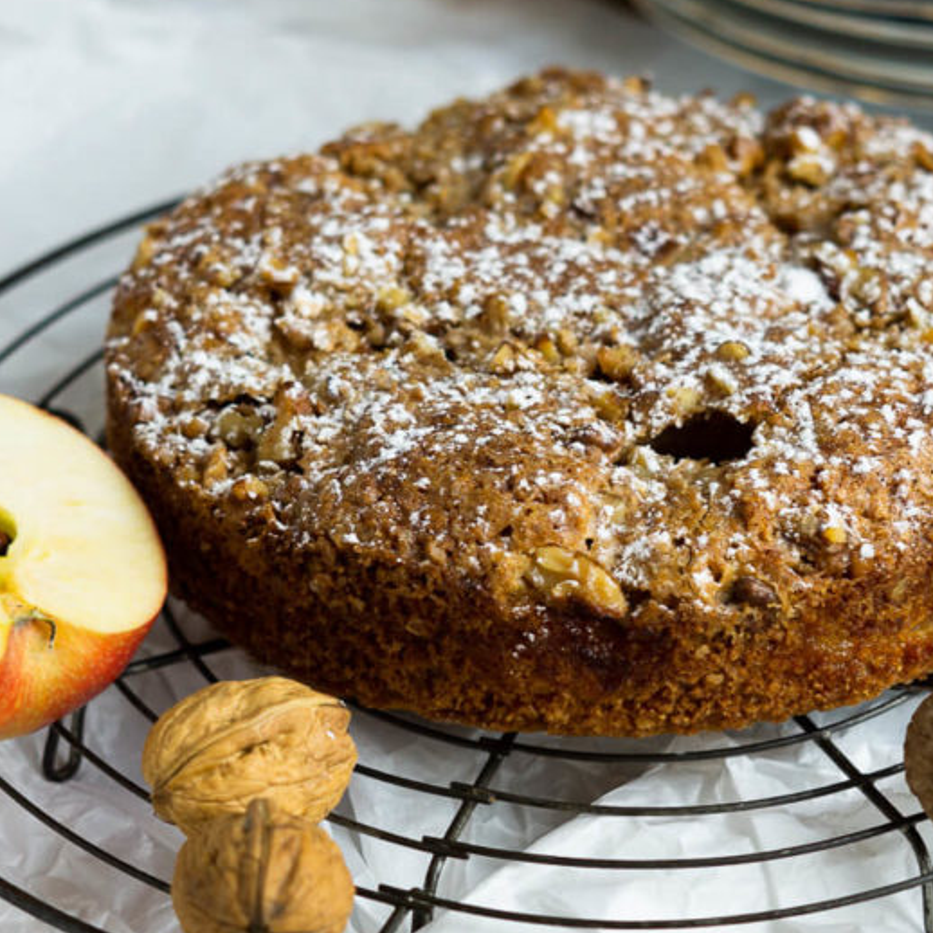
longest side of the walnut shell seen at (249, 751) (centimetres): 4
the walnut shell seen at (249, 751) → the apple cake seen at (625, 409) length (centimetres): 10
